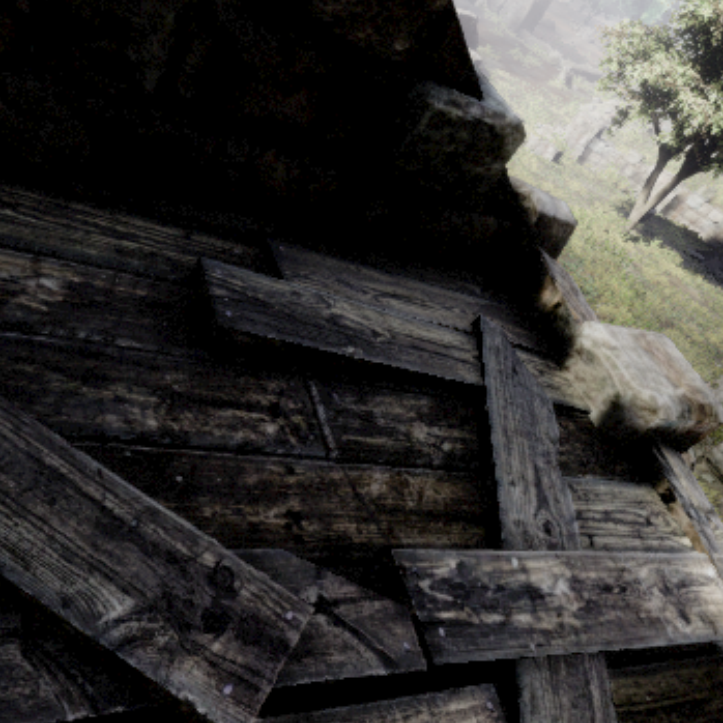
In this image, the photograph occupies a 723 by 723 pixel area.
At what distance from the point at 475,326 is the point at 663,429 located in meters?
1.05

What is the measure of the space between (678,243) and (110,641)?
3027 cm

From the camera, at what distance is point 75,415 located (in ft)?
6.06

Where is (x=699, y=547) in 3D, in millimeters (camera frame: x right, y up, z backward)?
(1493, -849, -3079)

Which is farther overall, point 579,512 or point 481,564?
point 579,512

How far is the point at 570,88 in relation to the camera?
4802 centimetres

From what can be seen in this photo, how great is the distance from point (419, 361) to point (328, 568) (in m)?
1.14

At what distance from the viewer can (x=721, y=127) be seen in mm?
20498

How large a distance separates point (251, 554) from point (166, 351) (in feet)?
2.74

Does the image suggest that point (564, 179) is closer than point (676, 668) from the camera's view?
No

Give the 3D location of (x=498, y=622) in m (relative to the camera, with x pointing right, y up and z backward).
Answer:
(0.41, -0.80, -2.02)

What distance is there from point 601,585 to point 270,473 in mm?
1286

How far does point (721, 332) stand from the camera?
2151 centimetres

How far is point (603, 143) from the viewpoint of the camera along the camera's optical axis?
33.9m

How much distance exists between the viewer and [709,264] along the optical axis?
2756 cm

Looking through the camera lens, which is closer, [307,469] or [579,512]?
[307,469]

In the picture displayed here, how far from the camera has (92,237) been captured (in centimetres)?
244

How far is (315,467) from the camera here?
7.29ft

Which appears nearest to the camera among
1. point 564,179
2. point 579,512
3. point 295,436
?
point 295,436

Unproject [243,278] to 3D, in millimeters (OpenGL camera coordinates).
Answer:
(-460, 307, -2532)

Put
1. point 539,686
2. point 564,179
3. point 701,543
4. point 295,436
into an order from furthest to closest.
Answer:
point 564,179
point 701,543
point 295,436
point 539,686

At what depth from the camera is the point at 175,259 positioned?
260 centimetres

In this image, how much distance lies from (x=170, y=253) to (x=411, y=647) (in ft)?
5.67
